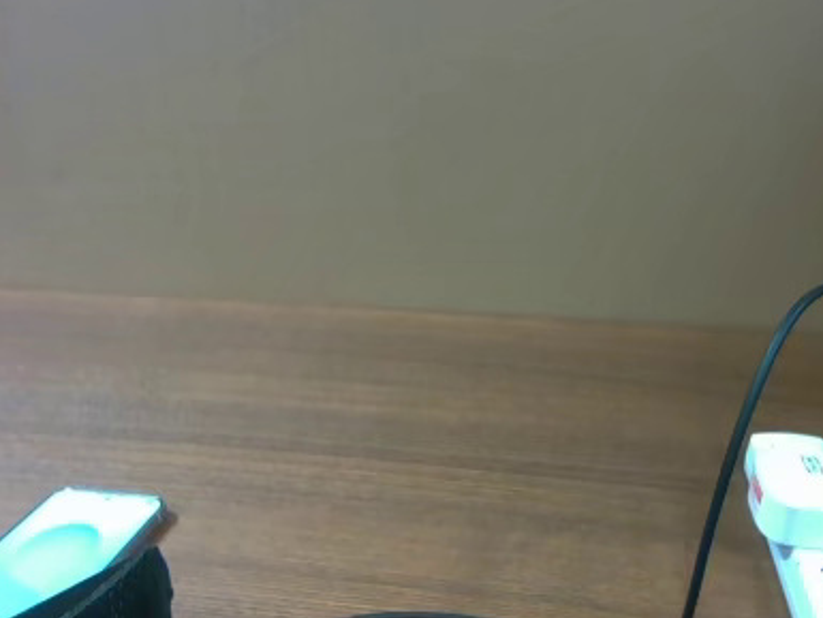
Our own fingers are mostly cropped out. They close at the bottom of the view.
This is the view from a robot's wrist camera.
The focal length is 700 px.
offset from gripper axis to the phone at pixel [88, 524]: 22.2 centimetres left, 17.0 centimetres down.
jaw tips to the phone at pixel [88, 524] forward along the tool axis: 21.7 centimetres.
